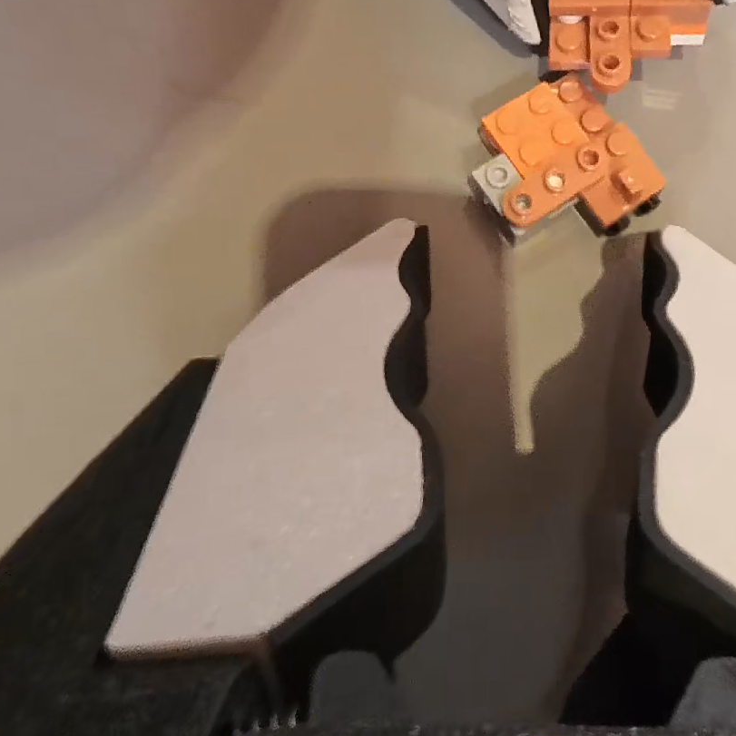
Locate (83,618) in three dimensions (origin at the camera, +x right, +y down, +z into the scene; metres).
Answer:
(-0.023, 0.021, 0.074)

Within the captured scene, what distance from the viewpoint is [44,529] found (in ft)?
0.271

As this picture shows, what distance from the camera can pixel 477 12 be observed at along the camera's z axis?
0.154 m

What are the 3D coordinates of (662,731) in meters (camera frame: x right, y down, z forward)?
(0.022, 0.026, 0.053)

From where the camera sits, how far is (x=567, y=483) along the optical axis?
141 millimetres

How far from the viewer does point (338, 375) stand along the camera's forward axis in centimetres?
9.5

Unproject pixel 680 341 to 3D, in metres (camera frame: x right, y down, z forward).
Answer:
(0.042, -0.003, 0.091)

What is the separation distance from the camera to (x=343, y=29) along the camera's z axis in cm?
15.8

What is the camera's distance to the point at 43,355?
0.518 feet

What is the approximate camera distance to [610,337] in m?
0.142

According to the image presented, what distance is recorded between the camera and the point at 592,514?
139mm

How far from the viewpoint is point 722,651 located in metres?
0.067
